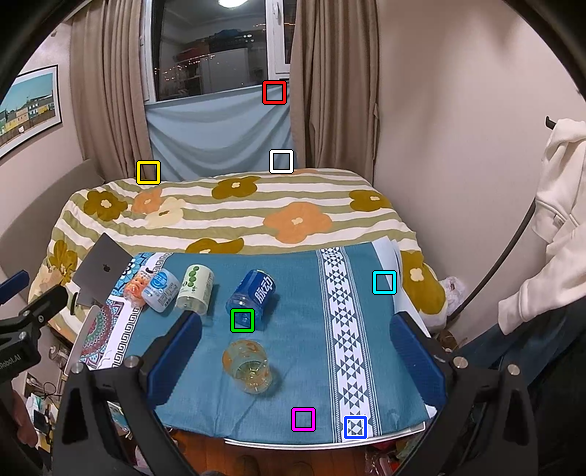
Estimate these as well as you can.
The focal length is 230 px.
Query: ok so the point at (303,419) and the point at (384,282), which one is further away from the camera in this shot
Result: the point at (384,282)
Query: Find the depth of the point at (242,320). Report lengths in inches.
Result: 15 inches
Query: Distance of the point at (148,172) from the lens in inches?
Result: 54 inches
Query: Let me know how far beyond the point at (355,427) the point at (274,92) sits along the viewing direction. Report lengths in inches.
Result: 40 inches
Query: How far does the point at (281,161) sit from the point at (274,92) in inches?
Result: 21 inches
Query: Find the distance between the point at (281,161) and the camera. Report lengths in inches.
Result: 63 inches
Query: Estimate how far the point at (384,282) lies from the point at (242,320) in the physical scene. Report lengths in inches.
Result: 12 inches
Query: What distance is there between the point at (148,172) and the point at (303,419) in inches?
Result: 71 inches
